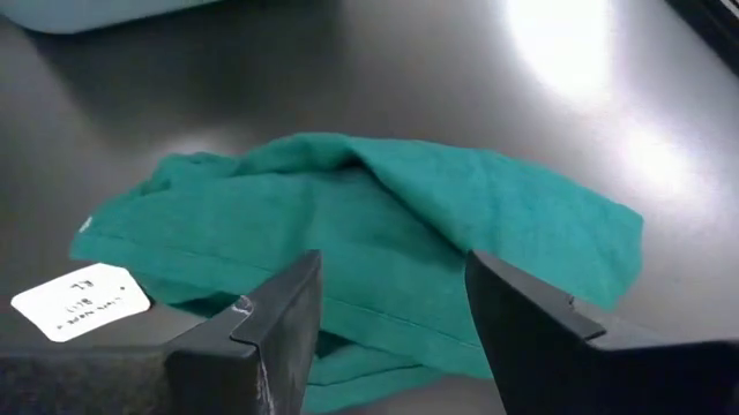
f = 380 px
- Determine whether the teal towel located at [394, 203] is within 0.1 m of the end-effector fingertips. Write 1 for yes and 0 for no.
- 1
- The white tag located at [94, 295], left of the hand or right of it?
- From what I can see, left.
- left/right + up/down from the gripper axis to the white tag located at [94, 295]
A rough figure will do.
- The gripper should go 16 cm to the left and 6 cm down.
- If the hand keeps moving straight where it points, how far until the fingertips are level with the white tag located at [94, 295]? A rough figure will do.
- 7 cm.
